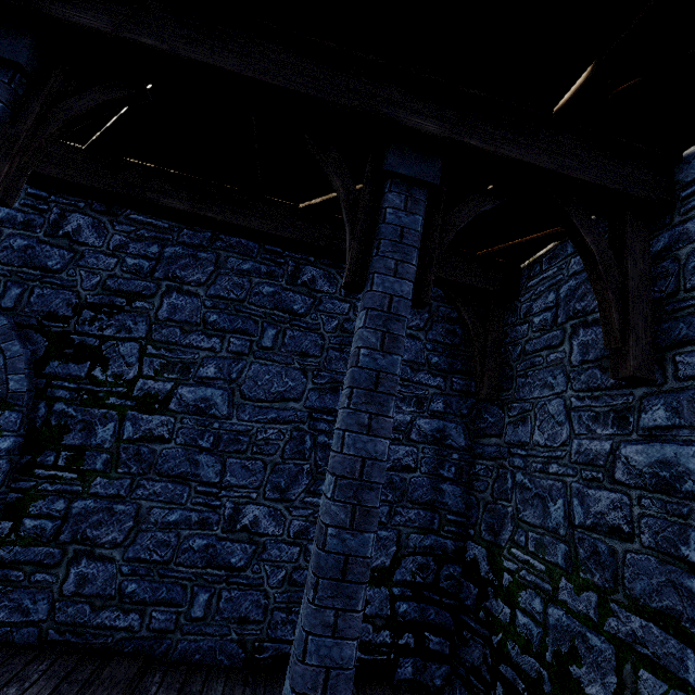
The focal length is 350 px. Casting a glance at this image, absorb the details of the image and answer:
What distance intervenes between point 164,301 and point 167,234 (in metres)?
1.10

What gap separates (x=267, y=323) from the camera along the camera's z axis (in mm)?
5316

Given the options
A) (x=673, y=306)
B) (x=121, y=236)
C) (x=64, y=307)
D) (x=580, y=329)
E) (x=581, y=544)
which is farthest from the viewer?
(x=121, y=236)

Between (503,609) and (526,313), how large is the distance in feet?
12.3

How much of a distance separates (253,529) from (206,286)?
3542 mm

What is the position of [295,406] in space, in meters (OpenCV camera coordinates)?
(-0.76, 0.87, 5.11)

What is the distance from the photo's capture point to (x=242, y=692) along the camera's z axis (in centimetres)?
391

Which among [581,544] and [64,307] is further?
[64,307]

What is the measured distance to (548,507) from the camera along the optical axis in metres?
3.78

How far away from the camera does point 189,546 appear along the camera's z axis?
4488mm

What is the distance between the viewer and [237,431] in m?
4.89

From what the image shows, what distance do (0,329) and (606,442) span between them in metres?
7.24

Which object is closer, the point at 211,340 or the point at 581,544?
the point at 581,544

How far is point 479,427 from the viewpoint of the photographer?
5.23 m

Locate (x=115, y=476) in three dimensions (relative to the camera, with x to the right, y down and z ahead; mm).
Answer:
(-3021, 1677, 4527)

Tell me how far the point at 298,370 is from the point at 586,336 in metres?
3.68

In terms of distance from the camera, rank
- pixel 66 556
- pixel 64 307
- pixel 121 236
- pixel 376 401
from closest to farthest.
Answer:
pixel 376 401 < pixel 66 556 < pixel 64 307 < pixel 121 236

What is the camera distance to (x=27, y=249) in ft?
16.3

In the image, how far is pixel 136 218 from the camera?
17.5 ft

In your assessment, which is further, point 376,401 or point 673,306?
point 673,306

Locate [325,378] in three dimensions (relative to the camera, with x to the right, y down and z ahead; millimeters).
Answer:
(-338, 470, 5273)

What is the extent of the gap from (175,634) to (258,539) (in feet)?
4.55

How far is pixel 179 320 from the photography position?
201 inches
